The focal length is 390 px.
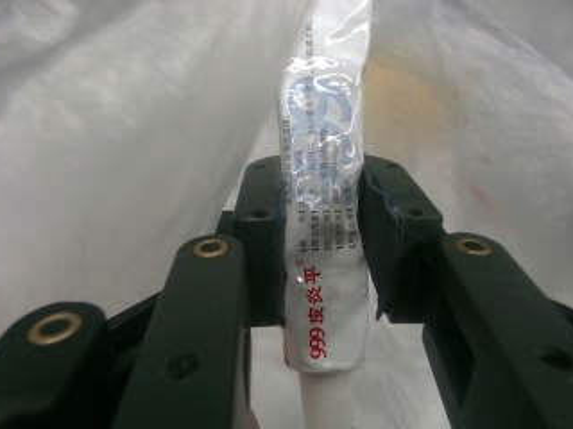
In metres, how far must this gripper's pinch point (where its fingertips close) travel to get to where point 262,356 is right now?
0.09

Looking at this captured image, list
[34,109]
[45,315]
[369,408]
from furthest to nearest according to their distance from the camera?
[34,109], [369,408], [45,315]

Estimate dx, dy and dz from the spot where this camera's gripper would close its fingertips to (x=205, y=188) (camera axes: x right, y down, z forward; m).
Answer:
(-0.050, -0.009, 0.092)

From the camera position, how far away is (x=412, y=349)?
18.0 centimetres

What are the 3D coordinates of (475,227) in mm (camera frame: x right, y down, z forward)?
(110, 8, 221)

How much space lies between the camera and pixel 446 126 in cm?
25.7

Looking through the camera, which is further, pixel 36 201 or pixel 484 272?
pixel 36 201

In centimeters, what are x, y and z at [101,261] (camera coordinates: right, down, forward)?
(-8.1, 2.1, 17.4)

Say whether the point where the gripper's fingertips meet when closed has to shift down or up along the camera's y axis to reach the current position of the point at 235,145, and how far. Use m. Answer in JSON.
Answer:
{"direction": "up", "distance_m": 0.033}

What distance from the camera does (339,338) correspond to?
8.8 centimetres

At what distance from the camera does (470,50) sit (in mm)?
305

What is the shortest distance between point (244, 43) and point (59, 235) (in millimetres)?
162

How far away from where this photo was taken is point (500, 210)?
0.759 feet

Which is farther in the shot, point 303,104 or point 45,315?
point 303,104

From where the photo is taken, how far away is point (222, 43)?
0.25m

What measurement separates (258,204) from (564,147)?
285mm

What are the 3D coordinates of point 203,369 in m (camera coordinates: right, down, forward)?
(-0.010, 0.020, 0.050)

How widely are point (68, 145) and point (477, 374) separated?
204mm

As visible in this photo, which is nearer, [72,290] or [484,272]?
[484,272]

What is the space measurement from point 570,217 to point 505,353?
244 mm

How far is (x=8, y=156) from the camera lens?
0.617ft

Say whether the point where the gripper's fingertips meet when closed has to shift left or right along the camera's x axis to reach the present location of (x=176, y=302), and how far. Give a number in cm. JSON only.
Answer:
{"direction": "left", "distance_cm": 2.6}

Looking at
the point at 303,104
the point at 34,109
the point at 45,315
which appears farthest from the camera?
the point at 34,109

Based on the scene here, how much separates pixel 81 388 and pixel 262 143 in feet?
0.58

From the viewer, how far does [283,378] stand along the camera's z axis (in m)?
0.16

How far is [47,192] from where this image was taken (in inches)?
7.22
